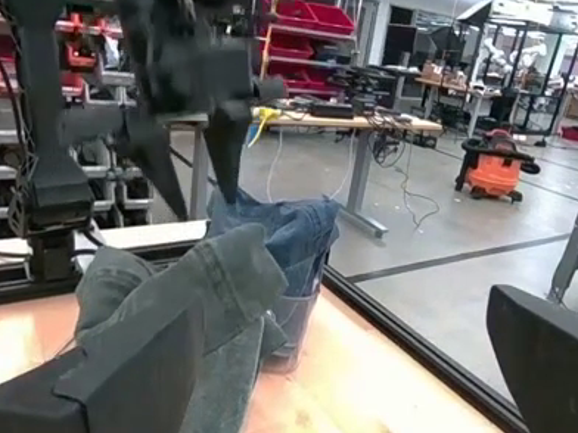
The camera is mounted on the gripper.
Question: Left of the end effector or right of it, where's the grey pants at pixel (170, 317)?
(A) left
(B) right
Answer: A

